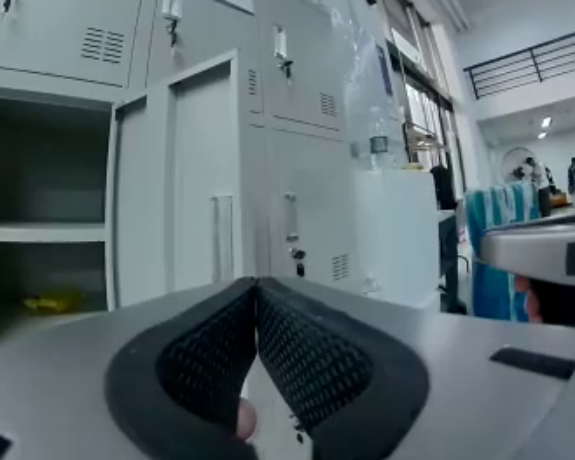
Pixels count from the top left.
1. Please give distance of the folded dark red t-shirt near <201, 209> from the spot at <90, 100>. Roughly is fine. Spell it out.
not in the image
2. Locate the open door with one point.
<198, 175>
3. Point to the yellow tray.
not in the image
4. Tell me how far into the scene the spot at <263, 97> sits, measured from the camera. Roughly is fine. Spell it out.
fifty-two centimetres
